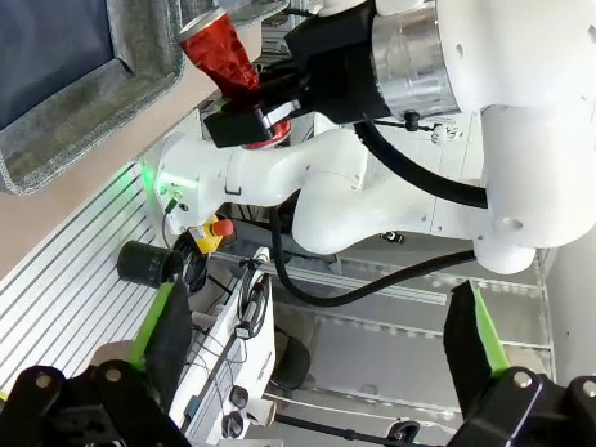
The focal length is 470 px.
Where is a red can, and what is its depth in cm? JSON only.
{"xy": [209, 38], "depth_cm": 36.4}
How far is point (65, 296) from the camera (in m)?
0.673
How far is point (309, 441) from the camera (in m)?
2.481
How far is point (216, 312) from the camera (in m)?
1.124
